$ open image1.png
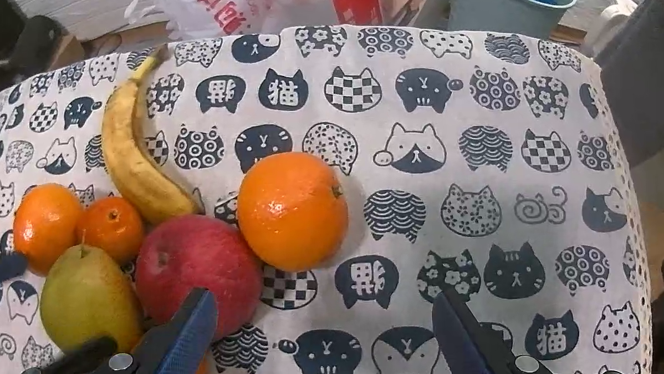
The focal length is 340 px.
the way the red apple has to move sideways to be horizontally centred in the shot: right.
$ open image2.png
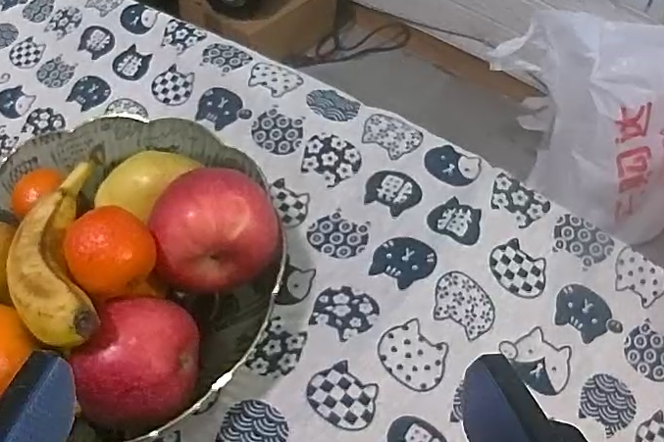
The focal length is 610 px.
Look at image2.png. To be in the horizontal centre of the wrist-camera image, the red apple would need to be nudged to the right.
